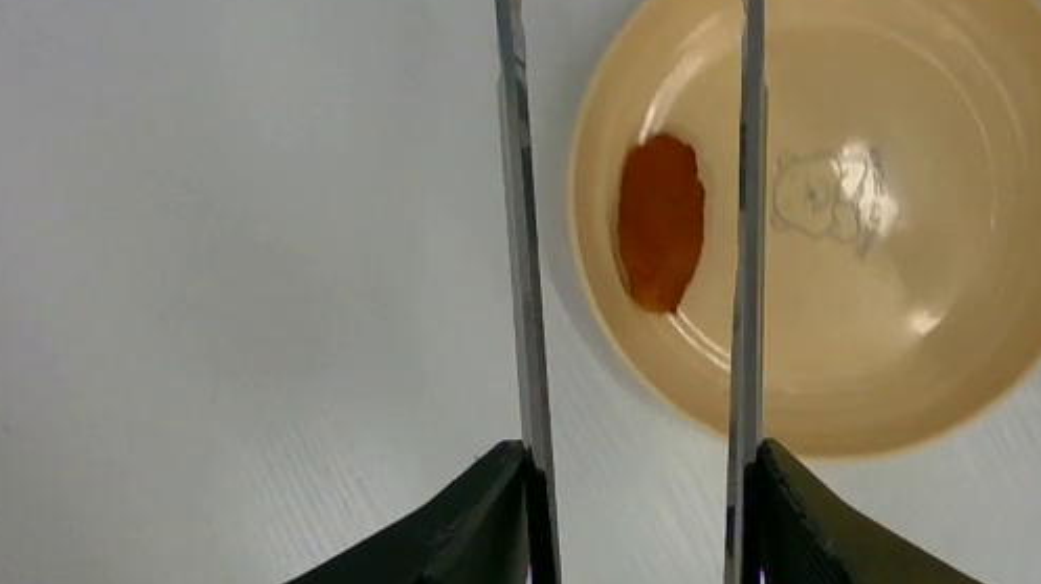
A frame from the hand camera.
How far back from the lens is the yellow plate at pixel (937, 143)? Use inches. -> 12.6
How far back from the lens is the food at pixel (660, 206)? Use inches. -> 12.1
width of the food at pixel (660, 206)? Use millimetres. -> 32
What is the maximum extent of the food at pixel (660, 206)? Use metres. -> 0.067
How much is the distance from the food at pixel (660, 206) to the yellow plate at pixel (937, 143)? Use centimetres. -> 11.3
